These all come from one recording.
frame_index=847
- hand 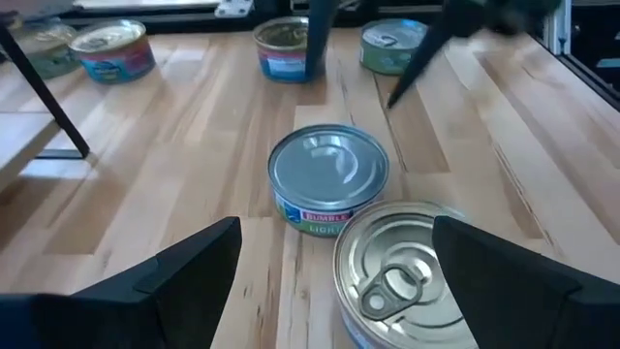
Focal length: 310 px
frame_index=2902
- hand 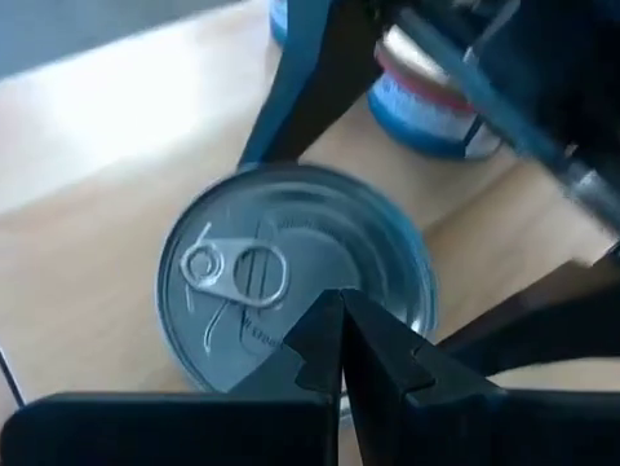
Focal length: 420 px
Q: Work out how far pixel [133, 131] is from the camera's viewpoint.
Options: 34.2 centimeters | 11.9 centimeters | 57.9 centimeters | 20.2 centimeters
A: 20.2 centimeters
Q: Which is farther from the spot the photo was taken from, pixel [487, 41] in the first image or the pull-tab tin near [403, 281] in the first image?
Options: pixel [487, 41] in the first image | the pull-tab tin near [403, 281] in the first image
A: pixel [487, 41] in the first image
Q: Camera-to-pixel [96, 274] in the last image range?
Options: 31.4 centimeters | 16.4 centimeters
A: 16.4 centimeters
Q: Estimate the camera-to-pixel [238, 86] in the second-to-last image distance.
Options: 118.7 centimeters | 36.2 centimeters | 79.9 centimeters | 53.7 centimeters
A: 36.2 centimeters
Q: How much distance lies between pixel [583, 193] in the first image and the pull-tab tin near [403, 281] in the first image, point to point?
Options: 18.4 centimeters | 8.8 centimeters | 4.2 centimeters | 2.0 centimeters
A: 18.4 centimeters
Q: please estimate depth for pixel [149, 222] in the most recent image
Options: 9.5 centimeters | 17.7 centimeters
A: 17.7 centimeters
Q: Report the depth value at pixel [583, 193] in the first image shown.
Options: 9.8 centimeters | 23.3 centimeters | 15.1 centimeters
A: 23.3 centimeters
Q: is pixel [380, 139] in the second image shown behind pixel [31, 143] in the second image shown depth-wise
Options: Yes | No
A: Yes
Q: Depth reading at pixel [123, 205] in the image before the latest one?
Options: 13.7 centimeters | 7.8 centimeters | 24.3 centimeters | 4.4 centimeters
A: 24.3 centimeters
